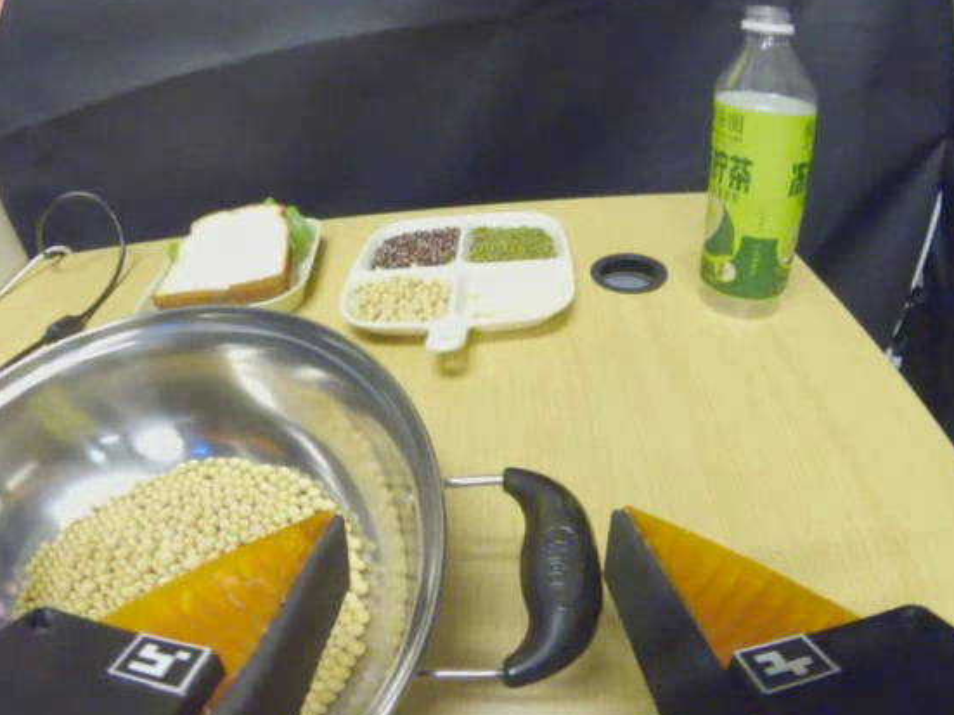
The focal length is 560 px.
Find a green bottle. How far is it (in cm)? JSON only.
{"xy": [764, 90], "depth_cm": 24.8}
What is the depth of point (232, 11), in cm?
52.4
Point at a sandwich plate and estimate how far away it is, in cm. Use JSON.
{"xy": [302, 276], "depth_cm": 41.8}
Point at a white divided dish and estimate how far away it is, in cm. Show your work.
Position in the image: (502, 293)
Edges: (342, 290), (573, 274)
Span in the image = sqrt((573 - 342)^2 + (290 - 274)^2) = 232 px
Physical span ≈ 16.4 cm
Distance = focal length * physical span / span in the image = 560 * 16.4 / 232 = 39.6 cm
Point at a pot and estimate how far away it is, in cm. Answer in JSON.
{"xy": [170, 388], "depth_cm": 26.1}
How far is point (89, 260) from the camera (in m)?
0.541
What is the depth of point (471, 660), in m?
0.170
